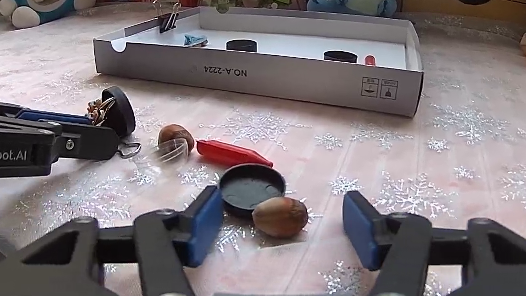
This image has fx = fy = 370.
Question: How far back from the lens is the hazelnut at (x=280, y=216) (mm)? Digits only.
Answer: 153

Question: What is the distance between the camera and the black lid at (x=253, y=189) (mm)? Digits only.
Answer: 180

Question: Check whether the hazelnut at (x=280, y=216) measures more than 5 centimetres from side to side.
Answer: No

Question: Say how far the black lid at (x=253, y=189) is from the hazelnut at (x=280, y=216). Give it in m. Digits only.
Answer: 0.030

